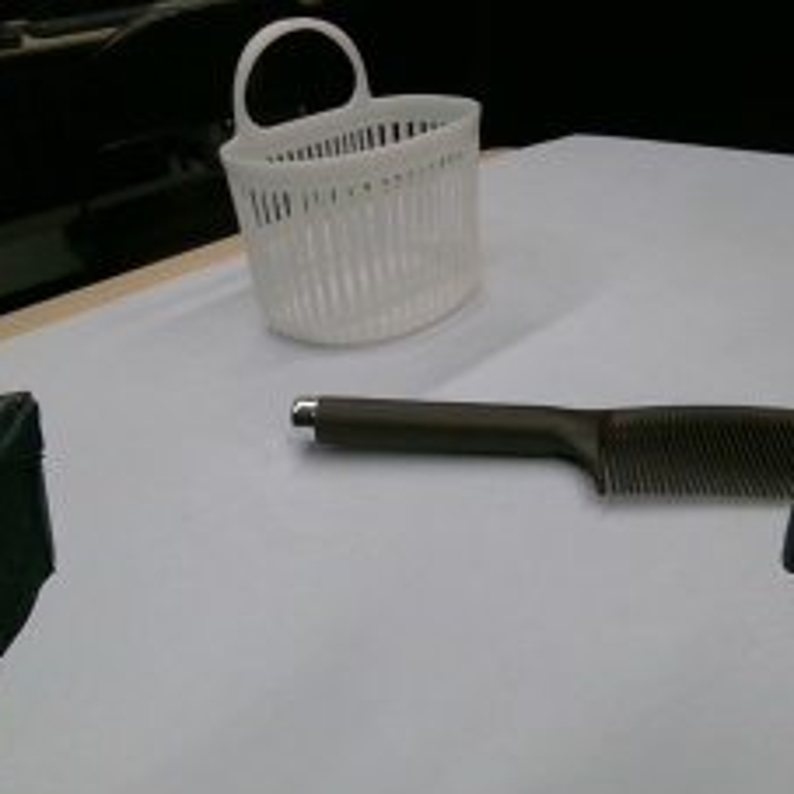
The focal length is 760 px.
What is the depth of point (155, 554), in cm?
25.6
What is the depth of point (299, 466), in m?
0.293
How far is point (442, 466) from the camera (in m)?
0.284
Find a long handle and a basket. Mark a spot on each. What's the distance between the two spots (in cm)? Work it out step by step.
Long handle: pixel (351, 421), depth ~ 29.0 cm
Basket: pixel (351, 176), depth ~ 32.8 cm
Gap across the image ~ 10.6 cm
Depth gap = 32.8 - 29.0 = 3.8 cm
Distance = sqrt(gap across the image**2 + depth gap**2) = sqrt(10.6**2 + 3.8**2) = 11.3 cm
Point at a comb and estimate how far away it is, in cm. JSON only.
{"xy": [669, 449], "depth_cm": 26.9}
